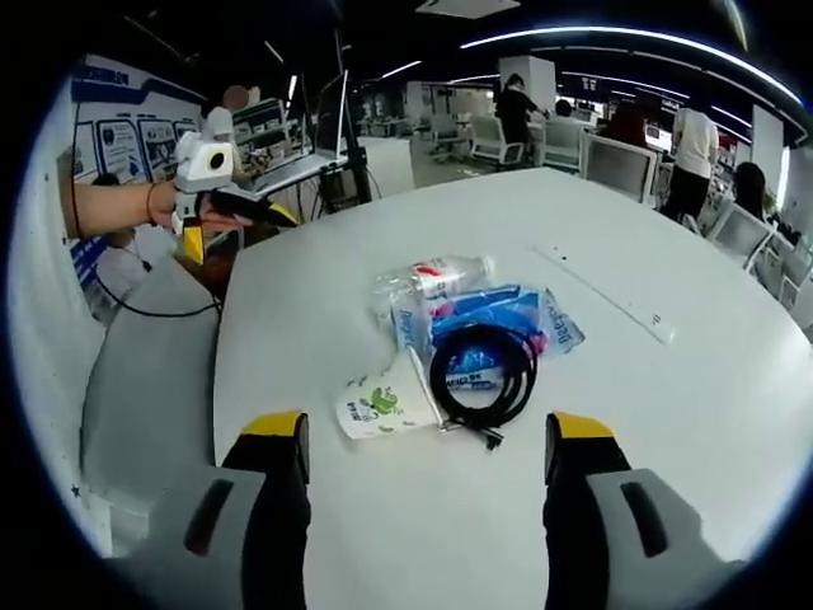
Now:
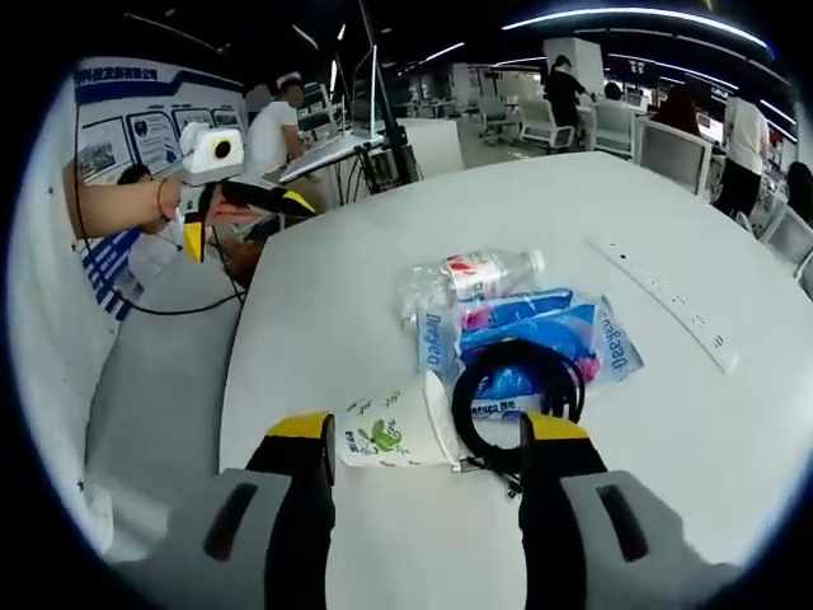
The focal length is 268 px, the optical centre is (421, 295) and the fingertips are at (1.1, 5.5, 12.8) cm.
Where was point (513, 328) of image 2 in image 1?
[474, 315]
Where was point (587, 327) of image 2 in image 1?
[533, 310]
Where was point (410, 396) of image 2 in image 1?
[400, 366]
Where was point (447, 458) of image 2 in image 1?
[437, 417]
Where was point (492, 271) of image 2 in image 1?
[452, 273]
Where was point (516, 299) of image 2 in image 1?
[473, 295]
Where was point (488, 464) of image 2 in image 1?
[468, 422]
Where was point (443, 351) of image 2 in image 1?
[417, 339]
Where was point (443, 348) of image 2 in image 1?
[417, 337]
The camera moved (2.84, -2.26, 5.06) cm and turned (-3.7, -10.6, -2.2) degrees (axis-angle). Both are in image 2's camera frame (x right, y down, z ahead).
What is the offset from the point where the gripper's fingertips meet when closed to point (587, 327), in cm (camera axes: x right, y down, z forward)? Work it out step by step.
Same point in image 1: (533, 310)
Lens distortion: too large to triangulate
Depth ≈ 20.3 cm
Right of the camera ≈ 14.6 cm
Down from the camera ≈ 2.8 cm
From the fingertips = (right, down, depth) − fingertips = (14.6, 2.8, 20.3) − (1.1, 5.5, 12.8) = (13.5, -2.7, 7.5) cm
Is that point where the fingertips would close? no
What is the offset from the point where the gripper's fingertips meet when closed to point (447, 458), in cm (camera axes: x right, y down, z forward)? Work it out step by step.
Same point in image 1: (437, 417)
Lens distortion: too large to triangulate
Depth ≈ 15.3 cm
Right of the camera ≈ 1.7 cm
Down from the camera ≈ 10.7 cm
From the fingertips = (right, down, depth) − fingertips = (1.7, 10.7, 15.3) − (1.1, 5.5, 12.8) = (0.6, 5.2, 2.5) cm
Is that point where the fingertips would close? no
